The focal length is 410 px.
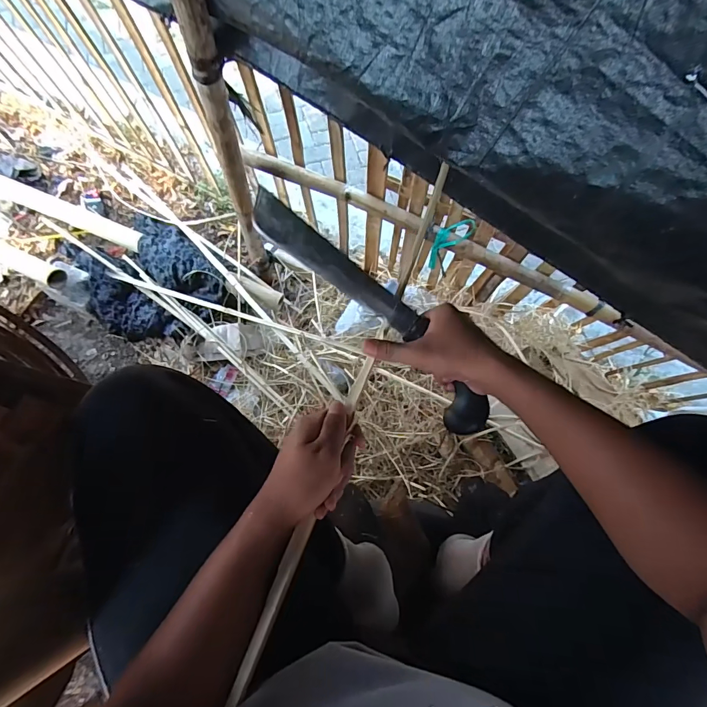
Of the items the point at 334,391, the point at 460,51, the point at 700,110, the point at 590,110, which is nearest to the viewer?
the point at 700,110

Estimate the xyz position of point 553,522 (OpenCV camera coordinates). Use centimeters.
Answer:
(21.8, 18.5, 44.6)

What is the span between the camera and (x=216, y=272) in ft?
4.092

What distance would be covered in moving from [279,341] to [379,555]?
77.4cm

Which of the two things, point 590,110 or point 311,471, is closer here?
point 311,471

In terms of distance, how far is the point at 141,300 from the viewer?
1266 millimetres

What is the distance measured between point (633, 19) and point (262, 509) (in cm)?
54.6

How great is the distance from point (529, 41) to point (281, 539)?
55.5cm

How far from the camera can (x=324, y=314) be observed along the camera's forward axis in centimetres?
124.6

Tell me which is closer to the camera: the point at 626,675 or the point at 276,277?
the point at 626,675

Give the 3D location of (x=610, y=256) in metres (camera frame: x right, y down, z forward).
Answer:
(0.331, -0.125, 0.526)

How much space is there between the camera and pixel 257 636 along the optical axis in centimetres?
34.1

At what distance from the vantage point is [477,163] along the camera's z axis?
513 mm

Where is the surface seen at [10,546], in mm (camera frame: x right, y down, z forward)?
(-308, 173, 367)

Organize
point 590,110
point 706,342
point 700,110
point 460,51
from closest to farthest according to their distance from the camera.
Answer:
1. point 700,110
2. point 590,110
3. point 460,51
4. point 706,342

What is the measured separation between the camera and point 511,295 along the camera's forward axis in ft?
3.473

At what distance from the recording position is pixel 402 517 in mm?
719

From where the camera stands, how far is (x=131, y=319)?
126.9cm

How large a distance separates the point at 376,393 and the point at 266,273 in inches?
23.61

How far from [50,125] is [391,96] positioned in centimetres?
169.5

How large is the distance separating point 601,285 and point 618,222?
0.640ft

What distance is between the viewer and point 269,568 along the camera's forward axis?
0.363 metres

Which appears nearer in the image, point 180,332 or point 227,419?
point 227,419
